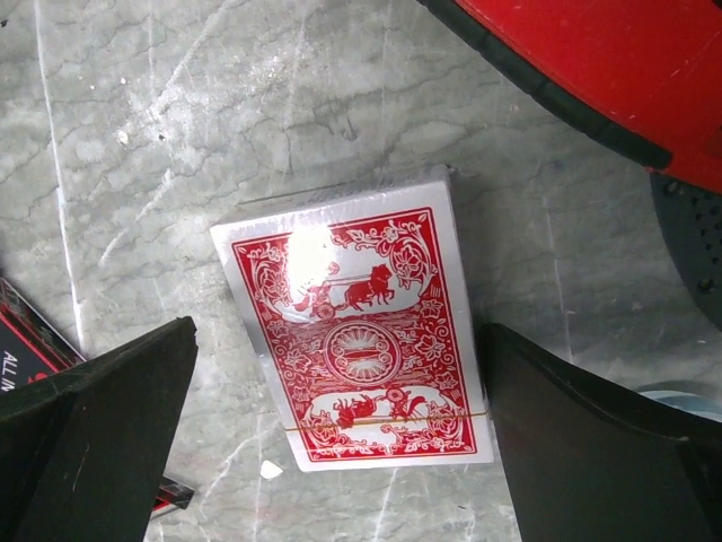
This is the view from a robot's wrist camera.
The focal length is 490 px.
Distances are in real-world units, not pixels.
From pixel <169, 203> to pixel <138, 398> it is 7 centimeters.
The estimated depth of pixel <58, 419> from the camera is 8 centimeters.
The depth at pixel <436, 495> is 19 centimeters.
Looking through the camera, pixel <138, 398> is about 11 centimeters away.
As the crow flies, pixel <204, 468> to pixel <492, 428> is 12 centimeters.
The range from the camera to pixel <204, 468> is 20 centimeters.
